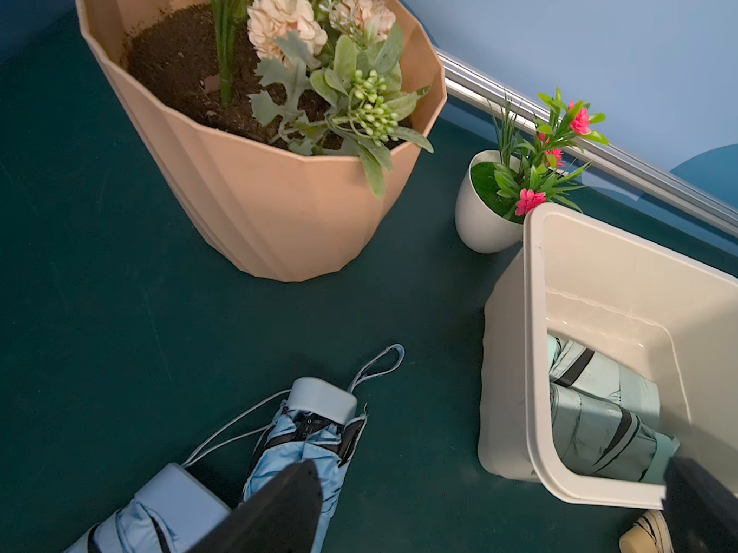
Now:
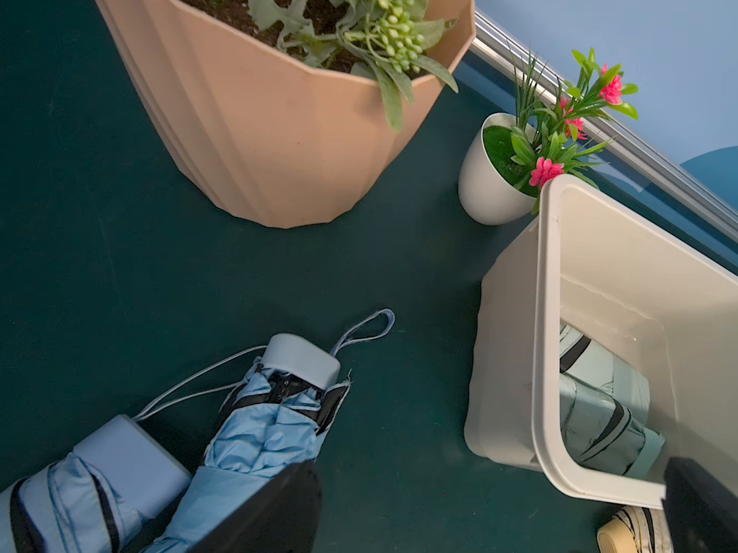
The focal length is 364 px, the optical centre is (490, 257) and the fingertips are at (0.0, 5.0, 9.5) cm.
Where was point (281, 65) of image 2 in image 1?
[281, 158]
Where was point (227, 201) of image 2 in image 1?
[248, 265]
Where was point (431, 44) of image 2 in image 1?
[407, 113]
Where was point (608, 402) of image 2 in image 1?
[615, 411]
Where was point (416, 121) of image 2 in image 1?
[401, 179]
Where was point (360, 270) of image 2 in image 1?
[370, 310]
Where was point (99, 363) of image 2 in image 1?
[151, 419]
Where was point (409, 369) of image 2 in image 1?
[422, 397]
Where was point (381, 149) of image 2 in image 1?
[374, 206]
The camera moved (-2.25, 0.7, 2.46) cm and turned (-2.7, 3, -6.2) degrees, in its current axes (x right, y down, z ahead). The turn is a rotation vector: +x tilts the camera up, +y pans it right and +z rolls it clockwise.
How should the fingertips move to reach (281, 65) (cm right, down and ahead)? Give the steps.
In image 1: (281, 158)
Lens distortion: small, but non-square pixels can throw off triangulation
Depth ≈ 14.7 cm
Right of the camera ≈ -8.4 cm
Down from the camera ≈ -7.3 cm
Offset = (right, down, depth) - fingertips = (-8.4, -7.3, 14.7) - (0.0, 5.0, 9.5) = (-8.4, -12.3, 5.2) cm
Would the fingertips close on that exact spot? no
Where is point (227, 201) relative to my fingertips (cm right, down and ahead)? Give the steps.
In image 1: (248, 265)
Lens distortion: small, but non-square pixels can throw off triangulation
Depth ≈ 25.0 cm
Right of the camera ≈ -18.1 cm
Down from the camera ≈ -3.7 cm
Offset = (right, down, depth) - fingertips = (-18.1, -3.7, 25.0) - (0.0, 5.0, 9.5) = (-18.1, -8.7, 15.5) cm
Would the fingertips close on that exact spot? no
